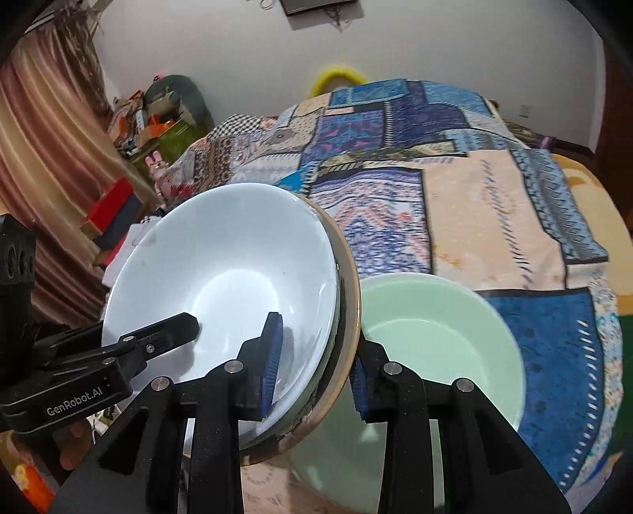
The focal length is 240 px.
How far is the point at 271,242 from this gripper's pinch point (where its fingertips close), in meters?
0.054

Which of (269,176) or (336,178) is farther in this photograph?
(269,176)

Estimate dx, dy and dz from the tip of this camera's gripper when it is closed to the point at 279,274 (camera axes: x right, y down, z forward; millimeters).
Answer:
(-18, -30, 13)

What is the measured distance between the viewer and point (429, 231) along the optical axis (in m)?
0.240

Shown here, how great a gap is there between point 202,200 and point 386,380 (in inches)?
5.59

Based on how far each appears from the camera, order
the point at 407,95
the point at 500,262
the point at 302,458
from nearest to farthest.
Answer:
the point at 302,458, the point at 500,262, the point at 407,95

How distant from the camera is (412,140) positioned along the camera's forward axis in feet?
1.479

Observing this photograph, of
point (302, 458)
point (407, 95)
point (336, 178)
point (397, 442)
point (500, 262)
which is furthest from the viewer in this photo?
point (407, 95)

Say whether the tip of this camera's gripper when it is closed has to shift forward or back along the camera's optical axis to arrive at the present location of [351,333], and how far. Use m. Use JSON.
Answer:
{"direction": "back", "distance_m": 0.041}

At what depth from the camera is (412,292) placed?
0.617 ft

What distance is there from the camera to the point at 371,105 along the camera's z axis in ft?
1.935

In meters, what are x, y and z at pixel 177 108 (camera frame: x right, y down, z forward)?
(-0.882, -1.027, 1.212)

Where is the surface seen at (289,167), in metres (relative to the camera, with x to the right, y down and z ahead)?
(-0.049, -0.225, 0.548)

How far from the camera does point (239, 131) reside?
842 mm

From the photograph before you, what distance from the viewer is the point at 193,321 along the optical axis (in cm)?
14.2

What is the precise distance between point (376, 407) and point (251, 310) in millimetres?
99

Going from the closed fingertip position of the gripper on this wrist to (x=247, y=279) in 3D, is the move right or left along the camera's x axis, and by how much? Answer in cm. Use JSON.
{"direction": "left", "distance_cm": 4.1}

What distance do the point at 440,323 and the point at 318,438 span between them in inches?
5.13

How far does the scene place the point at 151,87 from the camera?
44.08 inches

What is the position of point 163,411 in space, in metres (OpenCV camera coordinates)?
(-0.043, 0.043, 0.052)

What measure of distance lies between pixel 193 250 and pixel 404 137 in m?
0.518

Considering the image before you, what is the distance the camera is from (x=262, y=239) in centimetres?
14.3

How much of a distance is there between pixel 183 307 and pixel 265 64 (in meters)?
1.567

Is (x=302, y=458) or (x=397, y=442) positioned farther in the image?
(x=302, y=458)

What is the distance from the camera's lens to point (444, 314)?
17.2 cm

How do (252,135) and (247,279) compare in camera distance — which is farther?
(252,135)

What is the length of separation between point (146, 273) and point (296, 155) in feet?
1.617
